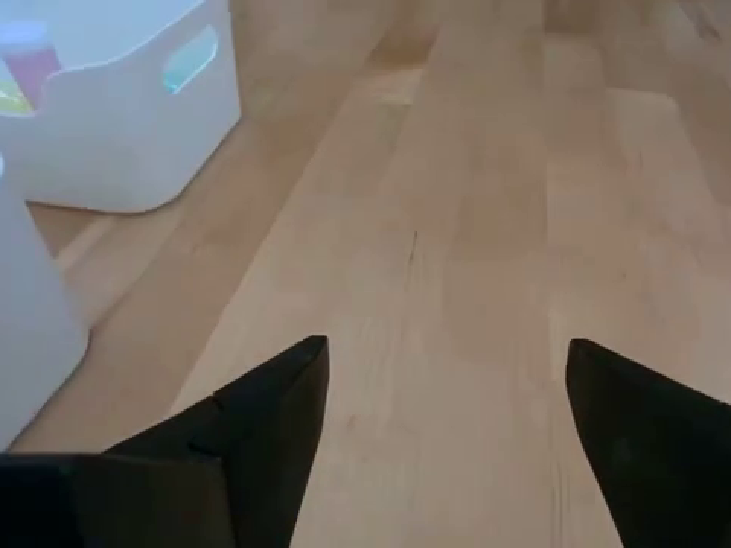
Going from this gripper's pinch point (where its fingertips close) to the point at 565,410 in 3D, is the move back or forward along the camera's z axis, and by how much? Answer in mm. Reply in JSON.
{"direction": "forward", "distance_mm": 70}

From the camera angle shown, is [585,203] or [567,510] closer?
[567,510]

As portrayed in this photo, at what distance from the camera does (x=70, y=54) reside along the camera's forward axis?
350 mm

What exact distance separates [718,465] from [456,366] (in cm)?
13.7

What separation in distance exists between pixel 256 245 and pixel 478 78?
230 millimetres

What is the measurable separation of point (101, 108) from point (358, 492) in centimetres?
19.0

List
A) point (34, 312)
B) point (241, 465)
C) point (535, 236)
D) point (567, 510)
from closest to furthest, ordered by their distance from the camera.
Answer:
point (241, 465)
point (567, 510)
point (34, 312)
point (535, 236)

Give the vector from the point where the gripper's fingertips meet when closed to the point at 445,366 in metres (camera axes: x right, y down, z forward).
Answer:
(0.013, 0.016, 0.086)

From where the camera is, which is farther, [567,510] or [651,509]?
[567,510]

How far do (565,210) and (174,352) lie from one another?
0.203 metres

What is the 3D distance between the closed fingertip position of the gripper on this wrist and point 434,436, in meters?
0.076

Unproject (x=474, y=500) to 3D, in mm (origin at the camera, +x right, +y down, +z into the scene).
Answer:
(36, 74, 157)

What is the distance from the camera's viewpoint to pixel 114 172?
0.246 metres

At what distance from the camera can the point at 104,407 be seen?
18.9 centimetres

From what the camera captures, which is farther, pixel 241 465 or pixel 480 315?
pixel 480 315

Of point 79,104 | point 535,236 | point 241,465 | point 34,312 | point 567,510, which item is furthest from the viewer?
point 535,236

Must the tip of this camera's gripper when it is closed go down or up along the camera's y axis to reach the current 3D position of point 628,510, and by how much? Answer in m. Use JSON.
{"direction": "down", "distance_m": 0.019}

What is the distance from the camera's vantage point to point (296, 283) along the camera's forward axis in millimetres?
228

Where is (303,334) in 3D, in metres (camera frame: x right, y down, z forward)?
(-0.025, 0.025, 0.208)

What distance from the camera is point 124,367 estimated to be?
0.200 meters

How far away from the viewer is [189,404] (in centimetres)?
18.8

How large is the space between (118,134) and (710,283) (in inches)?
11.11

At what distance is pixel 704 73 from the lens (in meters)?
0.370

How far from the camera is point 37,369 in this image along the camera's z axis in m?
0.189

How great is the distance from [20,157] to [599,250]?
284 mm

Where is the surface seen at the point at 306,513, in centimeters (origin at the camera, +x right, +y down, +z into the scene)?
(-1.8, 7.7, 15.8)

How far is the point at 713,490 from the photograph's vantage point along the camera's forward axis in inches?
2.31
